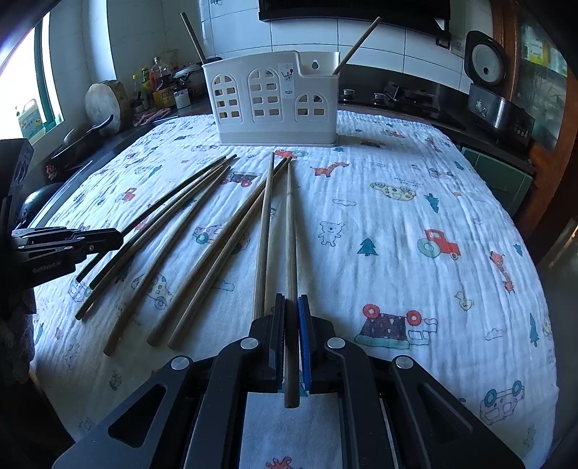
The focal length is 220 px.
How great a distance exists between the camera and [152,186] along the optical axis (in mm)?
258

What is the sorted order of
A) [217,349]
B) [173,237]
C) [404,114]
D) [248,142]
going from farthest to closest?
[404,114] → [248,142] → [173,237] → [217,349]

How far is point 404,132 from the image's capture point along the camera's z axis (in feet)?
1.148

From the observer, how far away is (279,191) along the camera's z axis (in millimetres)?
218

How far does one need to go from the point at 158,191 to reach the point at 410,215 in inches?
11.49

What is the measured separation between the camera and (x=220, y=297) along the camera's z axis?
0.470 ft

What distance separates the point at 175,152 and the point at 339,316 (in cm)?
37.8

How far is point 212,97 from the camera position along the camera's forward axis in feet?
0.872

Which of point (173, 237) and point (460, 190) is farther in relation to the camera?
point (460, 190)

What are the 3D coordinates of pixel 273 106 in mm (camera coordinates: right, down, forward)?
(-20, -190, 260)

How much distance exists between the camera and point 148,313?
0.440 feet

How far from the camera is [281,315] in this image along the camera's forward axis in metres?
0.097

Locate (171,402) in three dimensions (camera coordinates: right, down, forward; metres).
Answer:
(-0.033, 0.044, 0.044)

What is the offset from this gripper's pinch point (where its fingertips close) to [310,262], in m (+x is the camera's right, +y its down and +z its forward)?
(0.015, -0.024, 0.030)

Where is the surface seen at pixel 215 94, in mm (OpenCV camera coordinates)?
(-107, -224, 261)

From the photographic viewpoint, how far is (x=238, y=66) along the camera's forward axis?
219mm

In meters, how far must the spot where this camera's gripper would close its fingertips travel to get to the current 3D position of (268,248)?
0.055

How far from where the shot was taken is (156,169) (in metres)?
0.294

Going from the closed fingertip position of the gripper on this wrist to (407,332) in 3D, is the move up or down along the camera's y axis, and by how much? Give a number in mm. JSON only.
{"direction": "down", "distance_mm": 18}

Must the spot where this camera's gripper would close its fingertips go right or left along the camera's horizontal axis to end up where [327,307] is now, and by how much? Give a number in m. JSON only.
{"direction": "right", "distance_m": 0.023}

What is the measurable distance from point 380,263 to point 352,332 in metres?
0.058

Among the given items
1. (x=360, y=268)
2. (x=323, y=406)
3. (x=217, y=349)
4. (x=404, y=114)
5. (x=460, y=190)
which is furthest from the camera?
(x=404, y=114)

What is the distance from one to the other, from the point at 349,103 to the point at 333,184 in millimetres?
548

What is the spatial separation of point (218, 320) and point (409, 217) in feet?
0.596

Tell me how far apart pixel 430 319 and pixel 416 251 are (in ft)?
0.194

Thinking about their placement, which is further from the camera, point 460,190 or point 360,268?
point 460,190
